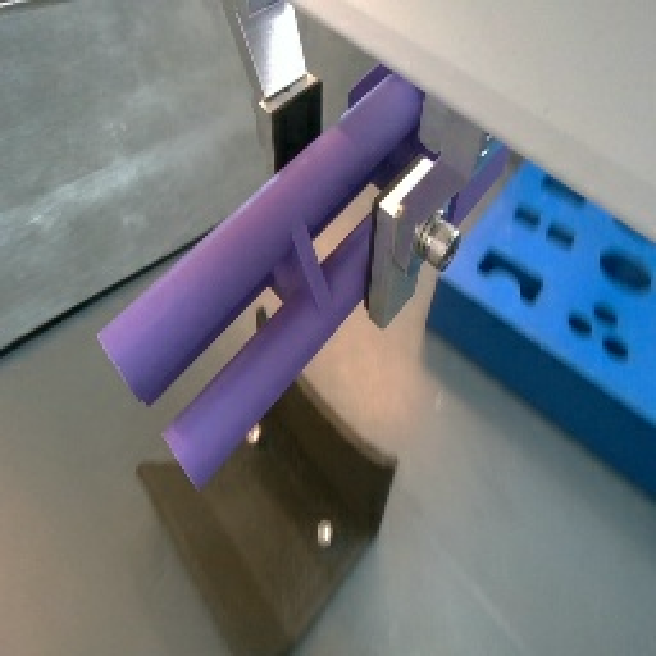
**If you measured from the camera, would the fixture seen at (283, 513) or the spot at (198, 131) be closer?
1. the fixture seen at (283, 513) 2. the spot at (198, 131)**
1.

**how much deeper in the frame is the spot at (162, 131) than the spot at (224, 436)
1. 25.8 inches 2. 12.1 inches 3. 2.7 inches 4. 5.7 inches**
2.

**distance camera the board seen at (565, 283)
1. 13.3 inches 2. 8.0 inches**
1.

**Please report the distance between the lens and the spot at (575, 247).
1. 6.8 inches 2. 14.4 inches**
2.

